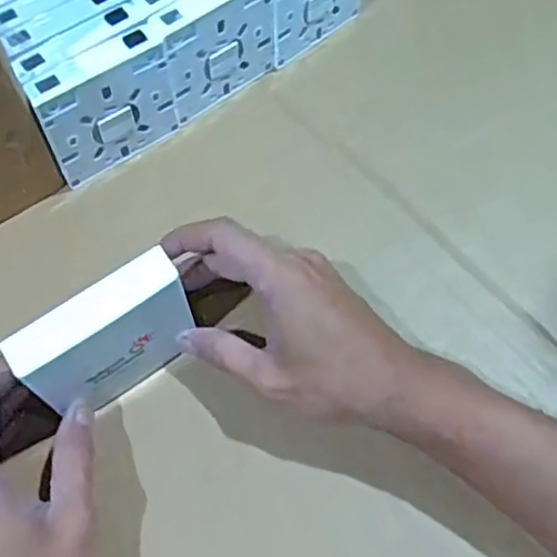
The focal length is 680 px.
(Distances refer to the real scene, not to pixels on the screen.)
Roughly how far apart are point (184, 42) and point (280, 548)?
29.5cm

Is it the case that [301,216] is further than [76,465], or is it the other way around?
[301,216]

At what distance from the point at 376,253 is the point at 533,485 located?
16.8 centimetres

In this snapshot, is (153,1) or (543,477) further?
(153,1)

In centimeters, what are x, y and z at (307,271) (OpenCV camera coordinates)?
(1.4, -0.4, 33.8)

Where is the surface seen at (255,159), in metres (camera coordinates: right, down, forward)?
(-0.016, -0.083, 0.467)

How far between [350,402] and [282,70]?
0.272 m

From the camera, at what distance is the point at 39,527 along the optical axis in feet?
1.000

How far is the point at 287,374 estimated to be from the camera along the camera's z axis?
0.336m

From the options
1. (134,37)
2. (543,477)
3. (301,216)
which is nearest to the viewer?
(543,477)

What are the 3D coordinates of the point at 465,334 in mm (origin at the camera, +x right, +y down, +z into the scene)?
(111, 33, 411)

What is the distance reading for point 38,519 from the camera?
1.009 feet

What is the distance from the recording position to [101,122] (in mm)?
420

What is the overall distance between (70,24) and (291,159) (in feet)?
0.551

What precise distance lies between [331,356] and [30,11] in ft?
0.913

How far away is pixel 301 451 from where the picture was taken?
38.3 centimetres

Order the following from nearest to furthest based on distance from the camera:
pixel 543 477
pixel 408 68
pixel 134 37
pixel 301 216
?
pixel 543 477 → pixel 134 37 → pixel 301 216 → pixel 408 68

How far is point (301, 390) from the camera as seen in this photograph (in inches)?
13.17

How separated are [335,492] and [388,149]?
0.230 meters

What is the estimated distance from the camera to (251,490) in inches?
14.47

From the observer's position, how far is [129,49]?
0.391 m

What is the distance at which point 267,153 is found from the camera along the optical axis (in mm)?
469
